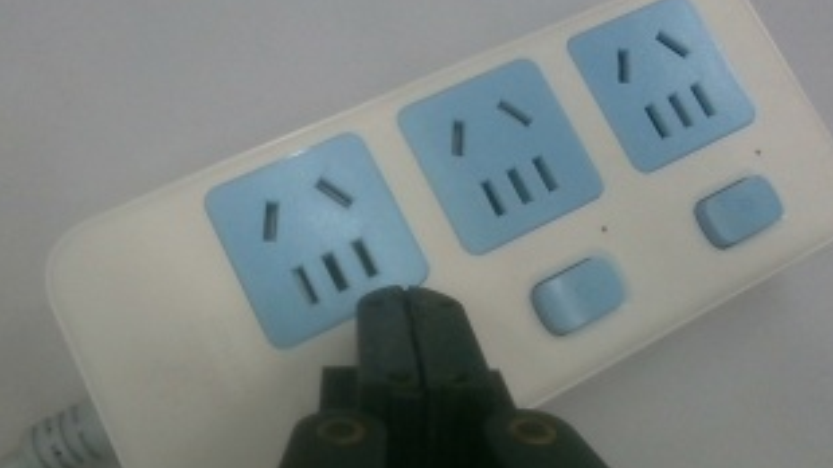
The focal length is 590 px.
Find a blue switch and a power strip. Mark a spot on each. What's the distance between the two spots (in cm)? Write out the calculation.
Blue switch: at (579, 294), depth ≈ 11.6 cm
Power strip: at (600, 176), depth ≈ 12.2 cm
Offset across the image ≈ 2.6 cm
Depth offset = 12.2 - 11.6 = 0.6 cm
Total distance = √(offset across the image² + depth offset²) = √(2.6² + 0.6²) = 2.7 cm
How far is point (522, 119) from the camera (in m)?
0.122
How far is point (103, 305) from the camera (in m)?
0.107
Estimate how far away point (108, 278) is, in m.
0.108
